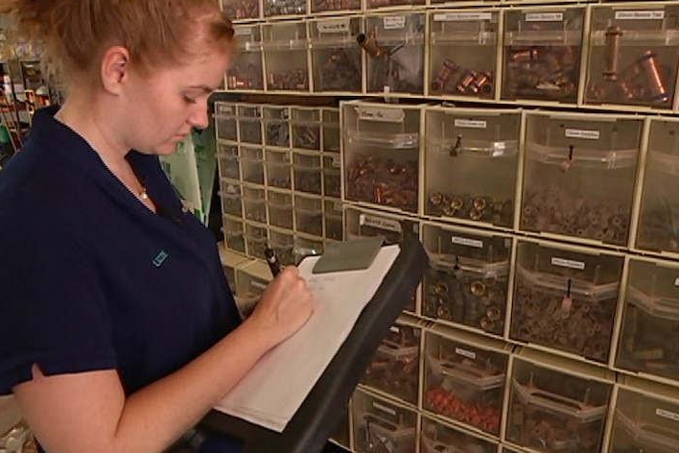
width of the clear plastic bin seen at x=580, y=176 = 21.7 centimeters
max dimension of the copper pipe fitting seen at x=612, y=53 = 9.7 centimeters
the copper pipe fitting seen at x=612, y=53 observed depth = 97.5 centimeters
